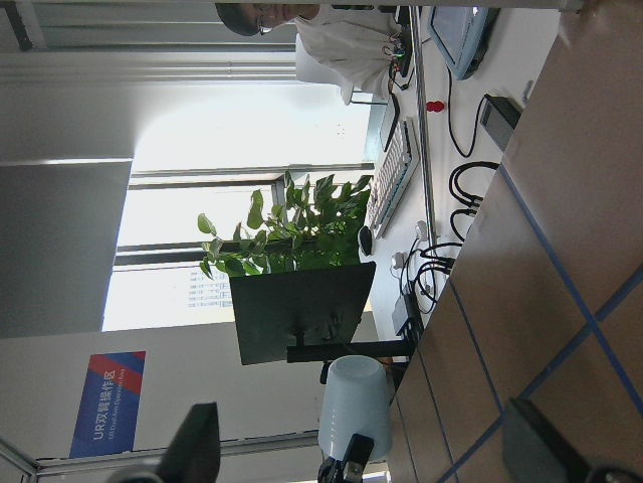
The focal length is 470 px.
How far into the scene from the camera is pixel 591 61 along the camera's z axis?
43.2cm

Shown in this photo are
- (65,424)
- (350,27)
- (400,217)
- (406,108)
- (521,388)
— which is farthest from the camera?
(65,424)

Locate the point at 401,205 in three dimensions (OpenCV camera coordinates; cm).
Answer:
(20.7, -9.5, 124.7)

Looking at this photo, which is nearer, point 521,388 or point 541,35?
point 521,388

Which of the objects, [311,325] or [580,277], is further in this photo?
[311,325]

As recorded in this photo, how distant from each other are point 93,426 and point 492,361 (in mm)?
2278

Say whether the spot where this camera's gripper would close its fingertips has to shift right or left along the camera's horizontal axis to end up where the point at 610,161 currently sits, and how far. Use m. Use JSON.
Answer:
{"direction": "right", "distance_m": 0.245}

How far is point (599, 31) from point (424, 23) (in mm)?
636

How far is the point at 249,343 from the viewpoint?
1211 mm

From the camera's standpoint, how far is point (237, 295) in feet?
3.31

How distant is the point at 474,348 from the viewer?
0.70m

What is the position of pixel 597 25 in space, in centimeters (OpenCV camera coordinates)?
(24.8, -19.5, 42.0)

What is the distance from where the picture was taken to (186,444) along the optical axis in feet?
0.39

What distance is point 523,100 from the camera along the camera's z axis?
668mm

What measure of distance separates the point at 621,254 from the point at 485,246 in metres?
0.24

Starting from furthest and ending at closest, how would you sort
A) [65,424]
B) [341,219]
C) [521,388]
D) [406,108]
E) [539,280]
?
[341,219]
[65,424]
[406,108]
[521,388]
[539,280]

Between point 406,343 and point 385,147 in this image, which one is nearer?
point 406,343

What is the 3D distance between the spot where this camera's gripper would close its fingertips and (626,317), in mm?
356

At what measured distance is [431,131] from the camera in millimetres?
1008

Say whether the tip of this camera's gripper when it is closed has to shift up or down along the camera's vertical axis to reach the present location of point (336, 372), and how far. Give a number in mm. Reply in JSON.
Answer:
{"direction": "down", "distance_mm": 77}

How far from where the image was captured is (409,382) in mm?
1031

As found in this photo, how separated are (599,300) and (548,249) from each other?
0.09 meters

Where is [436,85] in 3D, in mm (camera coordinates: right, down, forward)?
(234, -324, 968)

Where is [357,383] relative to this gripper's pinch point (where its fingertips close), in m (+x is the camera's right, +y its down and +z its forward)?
(0.022, 0.085, 0.308)

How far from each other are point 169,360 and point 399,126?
79.46 inches

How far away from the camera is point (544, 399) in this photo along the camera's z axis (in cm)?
53.8

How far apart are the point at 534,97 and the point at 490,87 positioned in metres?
0.25
